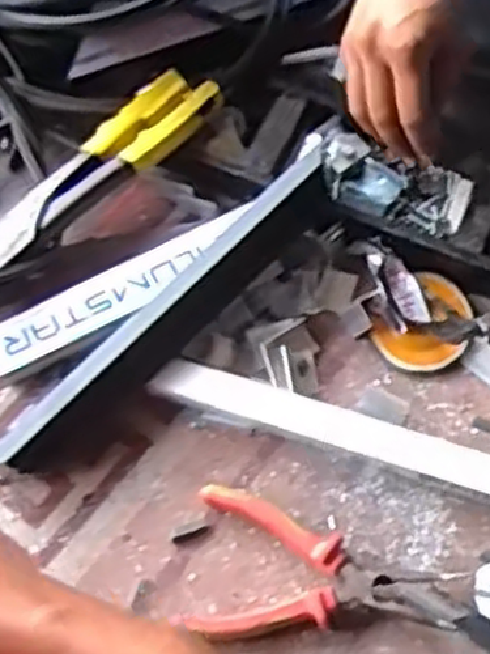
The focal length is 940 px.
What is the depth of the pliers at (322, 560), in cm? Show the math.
Opposite edges: (197, 494), (465, 614)
Real span parallel to the image plane ≈ 20.2 cm
Apparent span = sqrt((465 - 197)^2 + (614 - 494)^2) = 294 px
Distance = focal length * real span / apparent span = 940 * 20.2 / 294 = 64.6 cm
